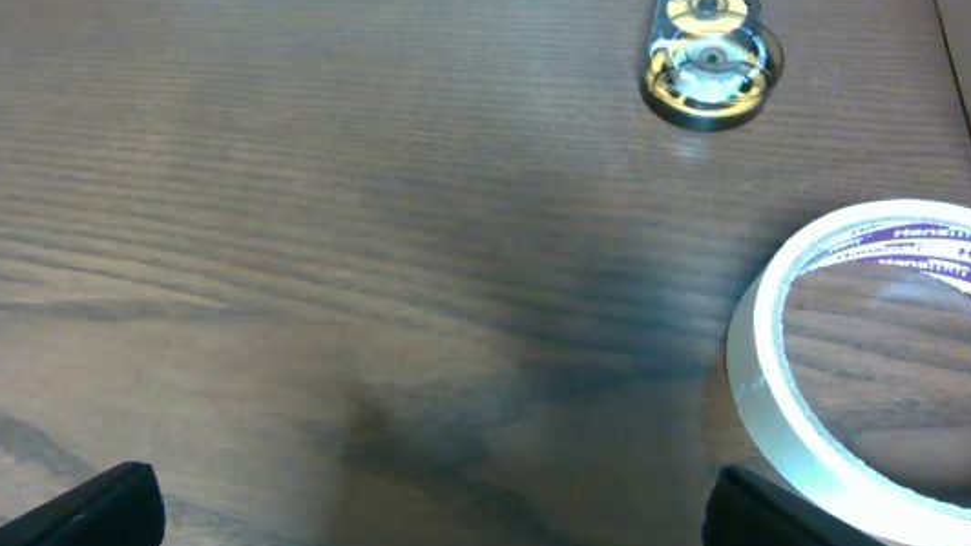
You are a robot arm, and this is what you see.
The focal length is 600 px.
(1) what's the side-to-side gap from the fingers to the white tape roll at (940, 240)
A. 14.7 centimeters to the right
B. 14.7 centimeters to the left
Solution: A.
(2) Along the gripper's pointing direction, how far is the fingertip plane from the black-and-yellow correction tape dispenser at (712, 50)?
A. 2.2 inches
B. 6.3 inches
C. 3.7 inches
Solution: B.
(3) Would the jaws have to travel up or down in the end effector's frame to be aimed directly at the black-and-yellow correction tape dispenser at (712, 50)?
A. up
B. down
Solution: A.
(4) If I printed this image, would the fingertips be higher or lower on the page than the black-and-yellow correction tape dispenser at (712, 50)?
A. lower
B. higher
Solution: A.
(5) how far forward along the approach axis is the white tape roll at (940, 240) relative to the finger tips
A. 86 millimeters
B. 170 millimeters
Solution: A.
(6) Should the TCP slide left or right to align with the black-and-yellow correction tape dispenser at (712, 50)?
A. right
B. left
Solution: A.
